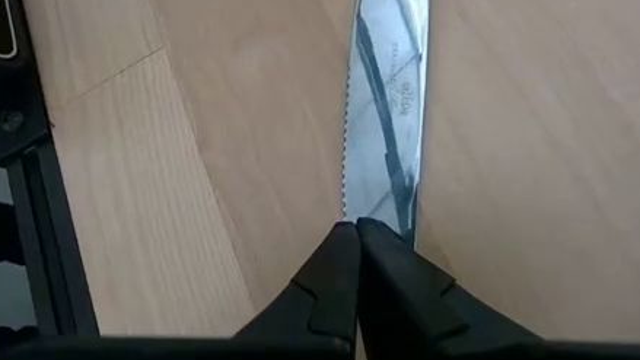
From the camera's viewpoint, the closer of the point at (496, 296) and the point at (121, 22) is the point at (496, 296).
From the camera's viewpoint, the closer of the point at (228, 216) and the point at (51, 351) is the point at (51, 351).
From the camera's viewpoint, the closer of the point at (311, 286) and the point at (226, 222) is the point at (311, 286).
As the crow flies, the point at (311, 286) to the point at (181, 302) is 74 millimetres.
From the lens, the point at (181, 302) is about 134 millimetres away.
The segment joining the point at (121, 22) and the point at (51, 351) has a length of 139 millimetres.
